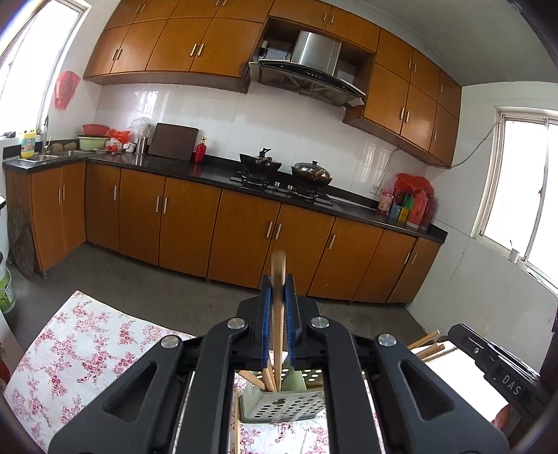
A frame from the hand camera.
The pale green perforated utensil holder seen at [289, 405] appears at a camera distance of 0.20 m.
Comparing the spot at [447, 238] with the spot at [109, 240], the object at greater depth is the spot at [447, 238].
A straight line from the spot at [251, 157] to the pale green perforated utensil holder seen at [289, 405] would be 1.36 m long.
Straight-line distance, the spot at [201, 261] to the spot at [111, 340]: 1.15 m.
